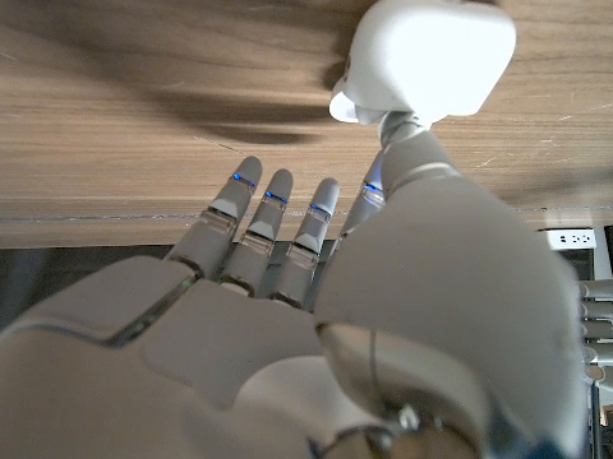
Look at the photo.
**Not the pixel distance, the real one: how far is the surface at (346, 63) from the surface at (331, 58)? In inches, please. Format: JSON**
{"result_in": 0.3}

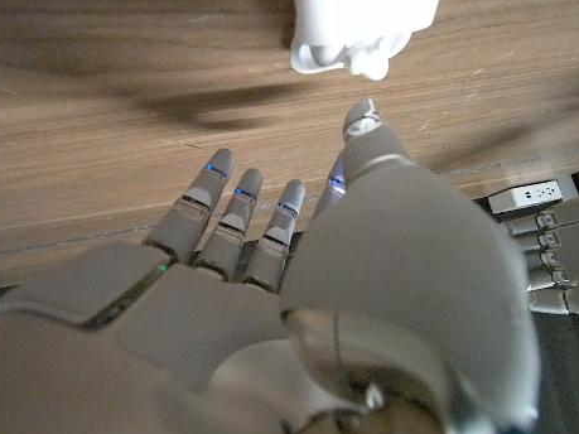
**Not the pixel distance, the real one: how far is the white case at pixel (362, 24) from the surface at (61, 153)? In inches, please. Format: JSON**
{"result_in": 8.0}

